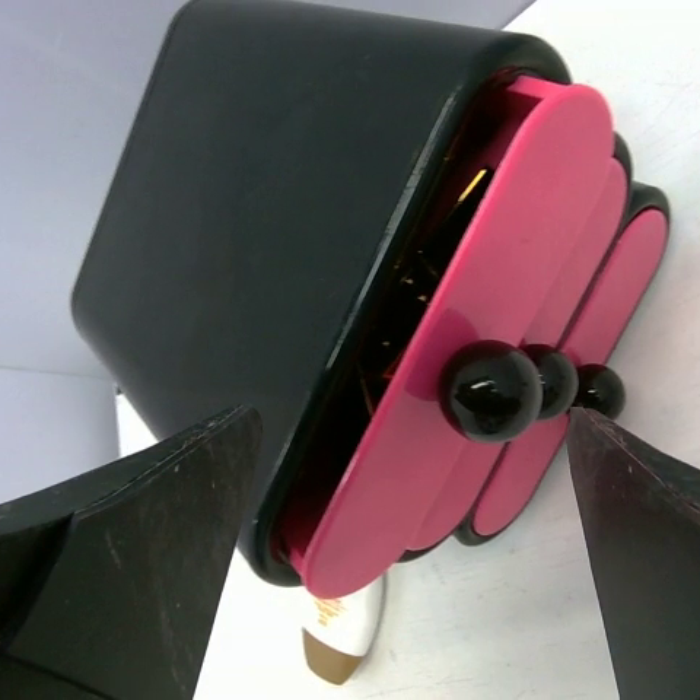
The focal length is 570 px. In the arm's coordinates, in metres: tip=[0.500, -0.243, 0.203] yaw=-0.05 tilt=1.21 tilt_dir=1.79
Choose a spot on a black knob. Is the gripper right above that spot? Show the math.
Black knob: at (492, 387)
Where the gripper would land: (465, 429)
Gap right in the image ~ 0.010 m
Gap up in the image ~ 0.011 m
Image right, in the arm's axes = (cos(yaw), sin(yaw)) = (cos(-0.05), sin(-0.05)) = (0.999, -0.050)
Image up, in the arm's axes = (-sin(yaw), cos(yaw)) = (0.050, 0.999)
Move = gap right * image right + gap up * image up = 0.010 * (0.999, -0.050) + 0.011 * (0.050, 0.999) = (0.011, 0.010) m
New position = tip + move = (0.500, -0.243) + (0.011, 0.010) = (0.511, -0.233) m
Distance to move = sqrt(0.011**2 + 0.010**2) = 0.015 m
Lined up (within 0.02 m)? 0.015 < 0.02, so yes
